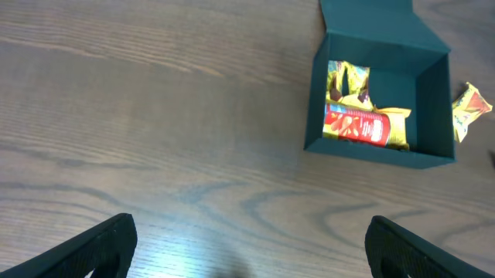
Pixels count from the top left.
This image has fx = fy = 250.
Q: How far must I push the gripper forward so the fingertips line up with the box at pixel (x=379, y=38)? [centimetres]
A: 35.6cm along the approach axis.
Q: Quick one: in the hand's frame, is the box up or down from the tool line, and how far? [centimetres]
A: A correction of 4.2cm up.
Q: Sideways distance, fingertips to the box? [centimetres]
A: 20.6cm to the right, roughly.
